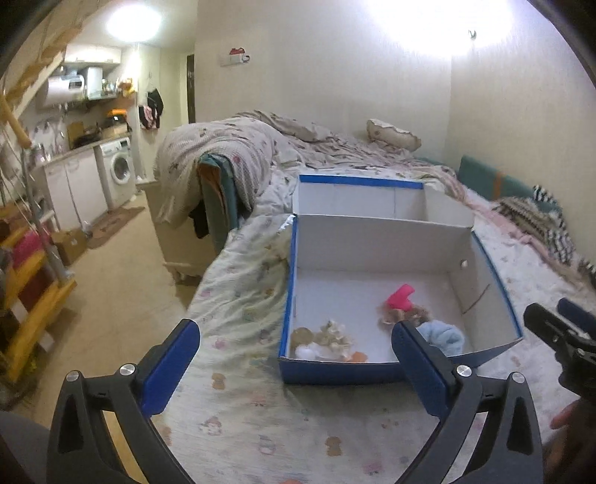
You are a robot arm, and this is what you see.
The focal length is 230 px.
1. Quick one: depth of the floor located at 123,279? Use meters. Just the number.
1.132
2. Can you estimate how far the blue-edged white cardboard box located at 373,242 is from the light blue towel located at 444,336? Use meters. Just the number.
0.199
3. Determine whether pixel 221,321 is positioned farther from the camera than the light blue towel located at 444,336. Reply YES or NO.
YES
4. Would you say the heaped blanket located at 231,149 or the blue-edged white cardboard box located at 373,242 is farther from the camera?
heaped blanket
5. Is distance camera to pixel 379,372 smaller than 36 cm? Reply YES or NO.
YES
